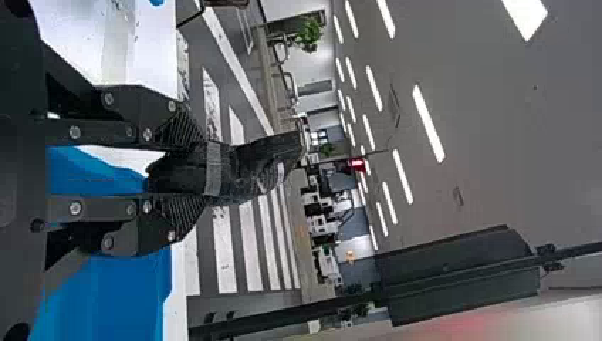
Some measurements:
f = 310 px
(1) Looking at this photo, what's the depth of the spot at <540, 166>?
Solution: I'd estimate 2491 millimeters.
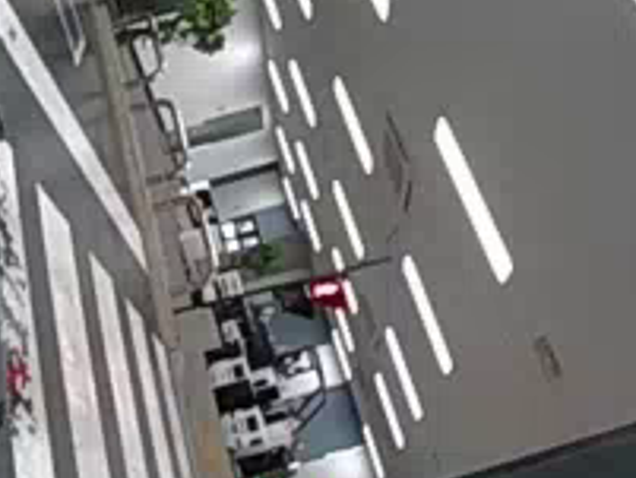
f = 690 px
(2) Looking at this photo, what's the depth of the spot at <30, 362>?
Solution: I'd estimate 2890 millimeters.
